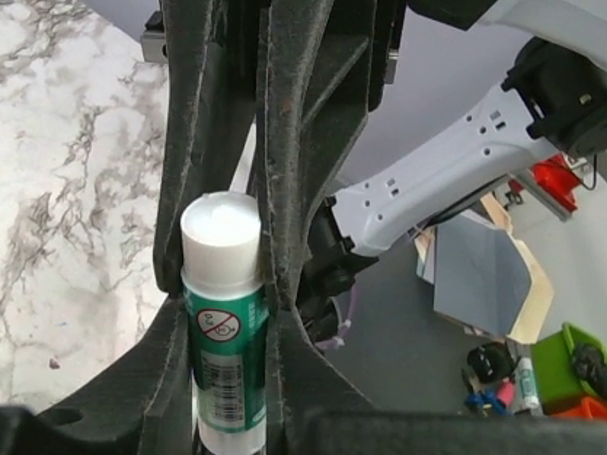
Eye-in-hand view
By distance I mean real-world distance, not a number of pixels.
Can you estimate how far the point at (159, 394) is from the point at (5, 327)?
It comes to 42.5 cm.
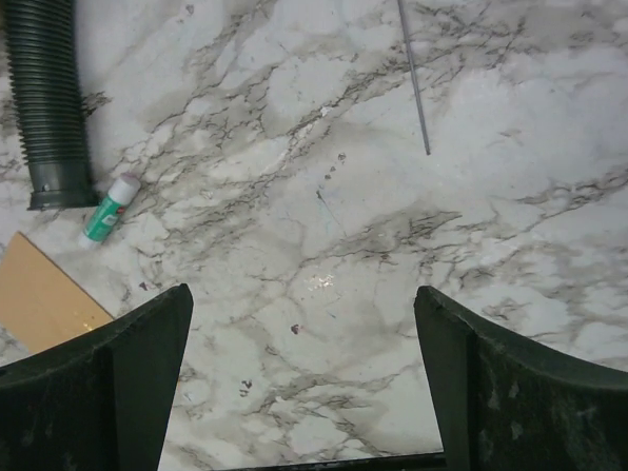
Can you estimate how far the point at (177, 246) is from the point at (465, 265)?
It comes to 25.0 cm.
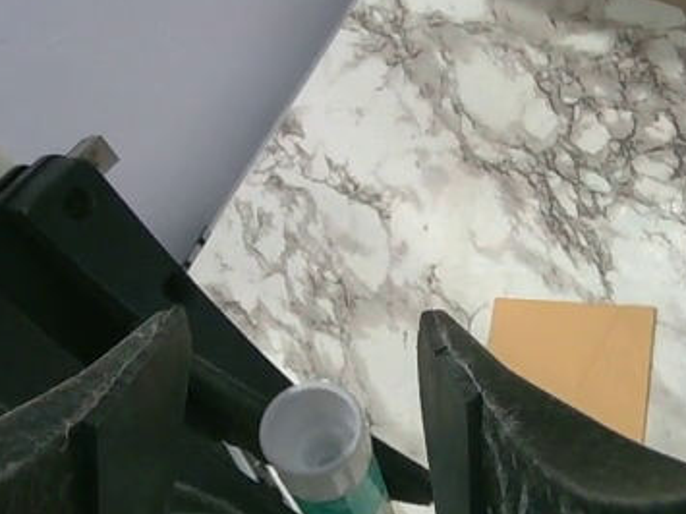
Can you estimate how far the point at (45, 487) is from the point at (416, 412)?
It comes to 48.8 cm.
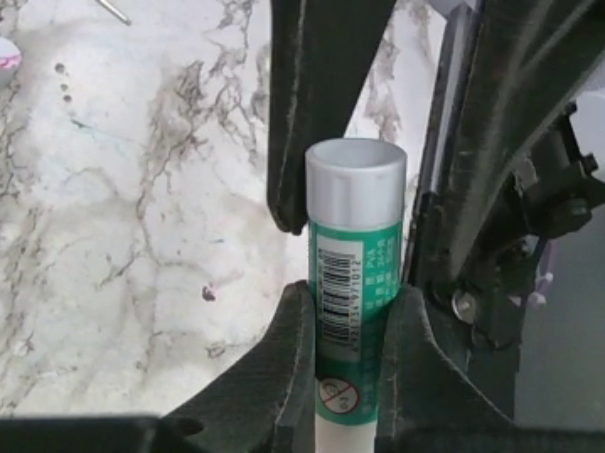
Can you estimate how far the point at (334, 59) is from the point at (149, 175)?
It comes to 29.2 cm.
